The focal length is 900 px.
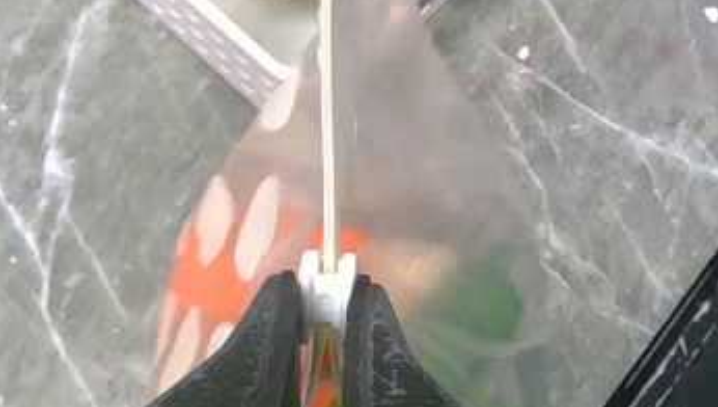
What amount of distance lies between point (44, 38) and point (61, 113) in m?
0.042

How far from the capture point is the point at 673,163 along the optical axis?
1.440 ft

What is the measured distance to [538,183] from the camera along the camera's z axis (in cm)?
43.2

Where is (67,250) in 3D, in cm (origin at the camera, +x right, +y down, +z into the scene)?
(-13.2, 2.1, 40.7)

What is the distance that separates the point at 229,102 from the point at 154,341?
120 mm

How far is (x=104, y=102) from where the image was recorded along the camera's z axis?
43.1 cm

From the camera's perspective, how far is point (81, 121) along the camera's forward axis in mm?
428

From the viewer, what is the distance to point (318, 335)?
115mm

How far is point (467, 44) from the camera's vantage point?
0.452 m

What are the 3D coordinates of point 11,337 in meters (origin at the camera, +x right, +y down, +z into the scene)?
(-0.152, 0.058, 0.394)

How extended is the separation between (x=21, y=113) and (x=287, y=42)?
0.131 meters

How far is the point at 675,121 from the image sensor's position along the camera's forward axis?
1.466 ft

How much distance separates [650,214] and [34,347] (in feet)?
0.953

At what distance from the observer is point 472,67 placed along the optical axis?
0.448 meters

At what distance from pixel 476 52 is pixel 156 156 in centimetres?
16.6

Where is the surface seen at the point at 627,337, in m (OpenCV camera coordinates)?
(0.124, 0.061, 0.410)

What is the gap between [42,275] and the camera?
0.403 m
